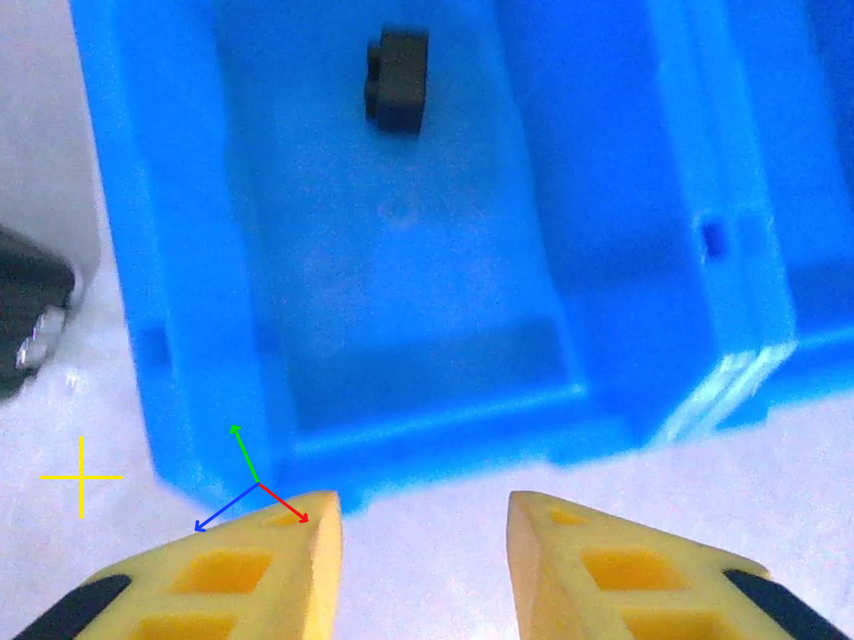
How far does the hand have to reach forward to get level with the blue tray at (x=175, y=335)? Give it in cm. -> 4.2 centimetres
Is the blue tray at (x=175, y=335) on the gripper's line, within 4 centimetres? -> No
